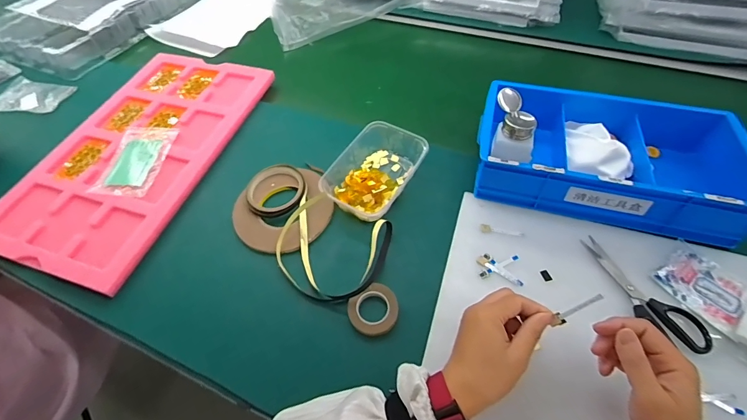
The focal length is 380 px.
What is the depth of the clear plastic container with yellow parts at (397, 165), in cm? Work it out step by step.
Edges: (403, 128), (343, 210)
True span ≈ 15.9 cm
Apparent span = √((403 − 343)² + (210 − 128)²) = 102 px
Depth = focal length × true span ÷ apparent span = 380 × 15.9 ÷ 102 = 59.2 cm
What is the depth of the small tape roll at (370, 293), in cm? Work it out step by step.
Edges: (373, 282), (373, 336)
True span ≈ 6.8 cm
Apparent span = 336 − 282 = 54 px
Depth = focal length × true span ÷ apparent span = 380 × 6.8 ÷ 54 = 47.9 cm
